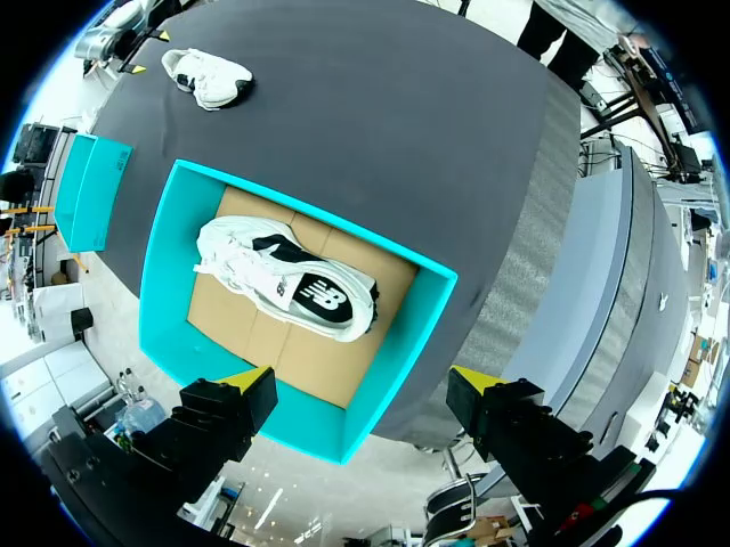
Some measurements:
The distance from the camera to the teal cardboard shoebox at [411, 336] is 10.4 inches.
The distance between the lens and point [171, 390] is 50.8 inches.
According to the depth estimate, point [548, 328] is 15.1 inches from the camera.
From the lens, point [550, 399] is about 17.6 inches away.
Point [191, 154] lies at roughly 13.5 inches from the camera.
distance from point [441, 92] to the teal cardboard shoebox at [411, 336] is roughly 16.4 inches
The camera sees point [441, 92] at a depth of 12.7 inches.
